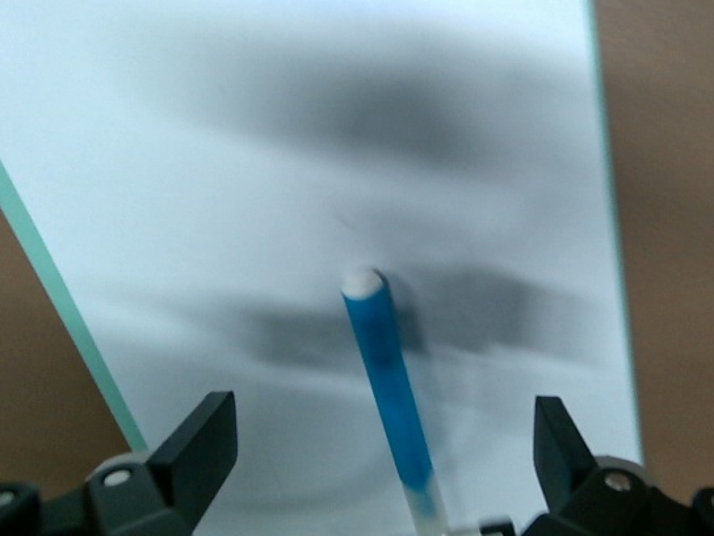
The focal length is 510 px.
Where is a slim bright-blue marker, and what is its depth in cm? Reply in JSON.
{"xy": [365, 292], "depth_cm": 18.9}
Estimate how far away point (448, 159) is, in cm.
18.1
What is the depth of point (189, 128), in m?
0.178
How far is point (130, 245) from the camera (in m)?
0.193
